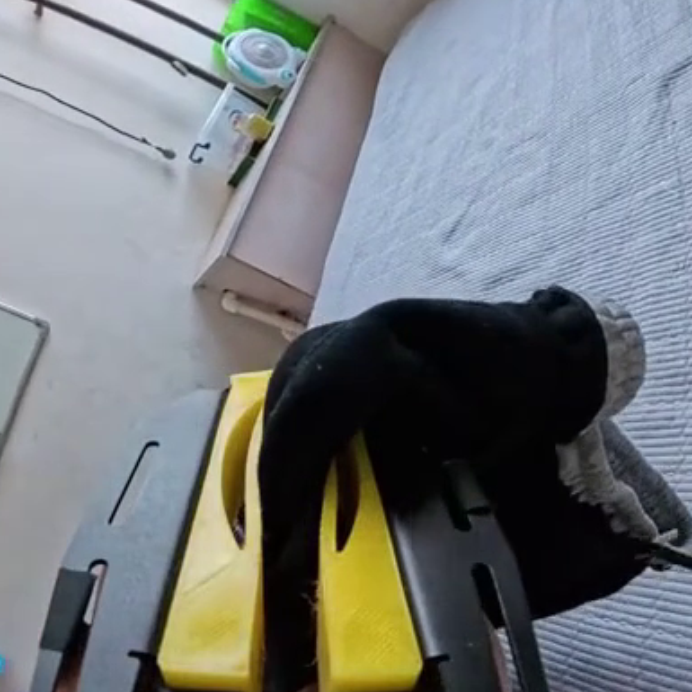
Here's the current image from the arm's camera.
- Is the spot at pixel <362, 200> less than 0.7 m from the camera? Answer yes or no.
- No
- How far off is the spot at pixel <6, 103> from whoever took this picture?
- 1.70 m
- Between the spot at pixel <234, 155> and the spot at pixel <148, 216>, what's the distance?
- 0.43 m
